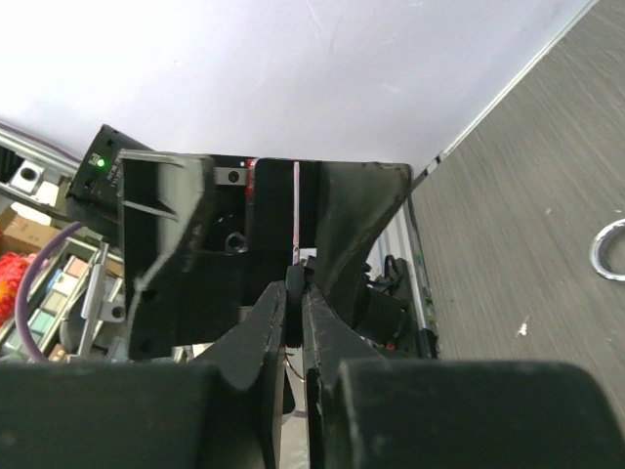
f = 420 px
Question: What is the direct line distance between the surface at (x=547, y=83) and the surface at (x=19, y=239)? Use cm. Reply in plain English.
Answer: The 3D distance between the surface at (x=547, y=83) and the surface at (x=19, y=239) comes to 446.7 cm.

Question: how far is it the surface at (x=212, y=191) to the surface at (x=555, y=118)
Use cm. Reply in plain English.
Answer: Taking depth into account, the surface at (x=212, y=191) and the surface at (x=555, y=118) are 46.1 cm apart.

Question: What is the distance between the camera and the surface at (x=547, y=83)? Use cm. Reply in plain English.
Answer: The distance between the camera and the surface at (x=547, y=83) comes out to 50.6 cm.

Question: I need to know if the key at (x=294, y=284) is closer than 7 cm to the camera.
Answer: no

